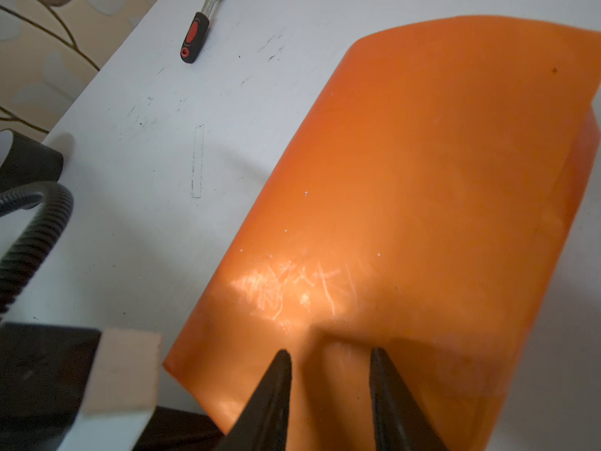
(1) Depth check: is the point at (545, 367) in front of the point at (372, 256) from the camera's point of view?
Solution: nope
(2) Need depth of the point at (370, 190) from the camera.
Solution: That's 10.8 cm.
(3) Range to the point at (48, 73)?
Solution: I'd estimate 47.3 cm.
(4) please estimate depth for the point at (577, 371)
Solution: 11.9 cm or so.
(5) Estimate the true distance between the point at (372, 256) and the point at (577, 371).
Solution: About 13.5 cm, straight-line.
